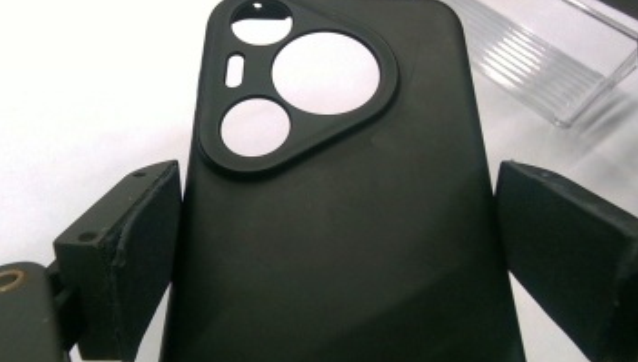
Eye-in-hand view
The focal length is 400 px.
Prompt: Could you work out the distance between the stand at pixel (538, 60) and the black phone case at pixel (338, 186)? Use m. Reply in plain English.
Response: Roughly 0.322 m.

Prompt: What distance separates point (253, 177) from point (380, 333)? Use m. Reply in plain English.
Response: About 0.041 m.

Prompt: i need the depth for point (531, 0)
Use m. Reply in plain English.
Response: Somewhere near 0.400 m.

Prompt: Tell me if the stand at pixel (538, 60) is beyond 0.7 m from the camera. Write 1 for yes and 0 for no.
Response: 0

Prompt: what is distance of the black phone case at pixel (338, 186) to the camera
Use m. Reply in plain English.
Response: I'd estimate 0.087 m.

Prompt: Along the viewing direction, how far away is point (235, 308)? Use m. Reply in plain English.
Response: Estimated at 0.076 m.

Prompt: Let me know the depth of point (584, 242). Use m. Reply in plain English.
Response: About 0.067 m from the camera.

